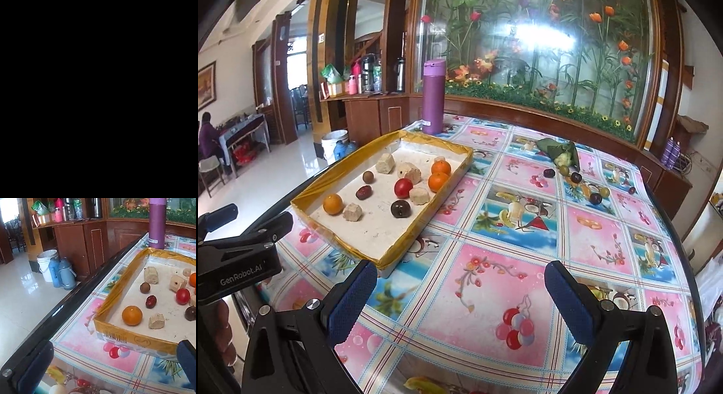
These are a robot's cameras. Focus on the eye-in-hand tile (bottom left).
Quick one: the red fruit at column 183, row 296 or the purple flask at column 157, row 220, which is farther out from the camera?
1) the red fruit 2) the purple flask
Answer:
2
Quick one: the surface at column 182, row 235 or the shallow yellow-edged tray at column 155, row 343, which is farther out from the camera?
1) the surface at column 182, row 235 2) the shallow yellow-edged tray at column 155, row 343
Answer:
1
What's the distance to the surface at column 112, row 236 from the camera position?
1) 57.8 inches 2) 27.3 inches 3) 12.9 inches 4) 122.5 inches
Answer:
1
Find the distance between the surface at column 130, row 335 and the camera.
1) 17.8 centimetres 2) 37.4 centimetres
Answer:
1
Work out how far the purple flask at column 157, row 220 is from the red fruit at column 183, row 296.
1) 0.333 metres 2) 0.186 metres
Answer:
1
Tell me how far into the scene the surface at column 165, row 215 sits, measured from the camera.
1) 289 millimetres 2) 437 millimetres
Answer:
2
